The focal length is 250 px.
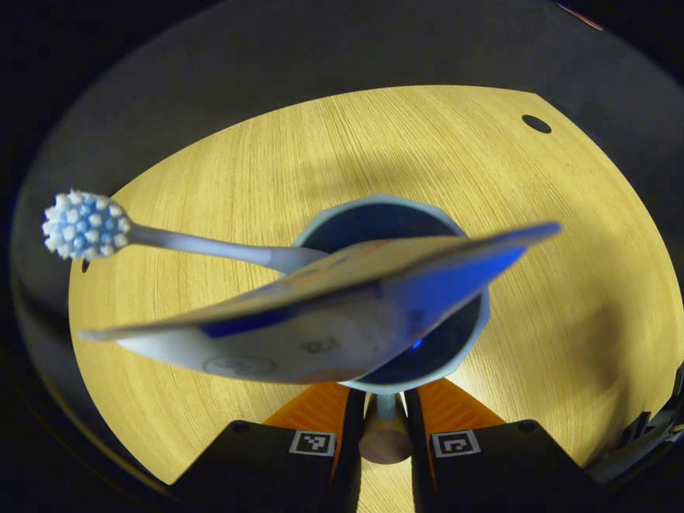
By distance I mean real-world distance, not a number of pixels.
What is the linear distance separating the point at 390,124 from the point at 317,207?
164 millimetres

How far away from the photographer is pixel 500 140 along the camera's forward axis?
0.255 meters

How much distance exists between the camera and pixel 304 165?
26.4cm

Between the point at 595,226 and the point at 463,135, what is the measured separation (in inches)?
9.47

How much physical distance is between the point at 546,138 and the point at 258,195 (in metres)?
0.435

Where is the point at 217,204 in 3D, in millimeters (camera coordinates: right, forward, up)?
(-146, 256, 68)

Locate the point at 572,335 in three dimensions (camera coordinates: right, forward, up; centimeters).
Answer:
(25.7, 17.6, -10.2)

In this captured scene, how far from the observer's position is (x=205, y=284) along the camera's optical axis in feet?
0.744

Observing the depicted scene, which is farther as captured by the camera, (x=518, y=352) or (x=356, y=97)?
(x=356, y=97)

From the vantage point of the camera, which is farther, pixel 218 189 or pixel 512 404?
pixel 218 189

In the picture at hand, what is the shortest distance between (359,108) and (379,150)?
0.108 metres

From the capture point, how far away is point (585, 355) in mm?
164

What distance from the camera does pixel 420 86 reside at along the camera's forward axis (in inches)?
12.04

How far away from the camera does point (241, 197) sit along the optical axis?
0.840ft

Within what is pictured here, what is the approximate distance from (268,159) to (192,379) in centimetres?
29.2

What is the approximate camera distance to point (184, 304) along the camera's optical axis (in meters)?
0.221

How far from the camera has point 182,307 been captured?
0.220m

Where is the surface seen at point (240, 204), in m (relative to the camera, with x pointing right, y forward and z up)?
(-0.113, 0.253, 0.065)

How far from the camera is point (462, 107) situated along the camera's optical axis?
28.1 cm

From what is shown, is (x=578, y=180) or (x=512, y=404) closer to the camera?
(x=512, y=404)

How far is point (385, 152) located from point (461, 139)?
0.349 feet
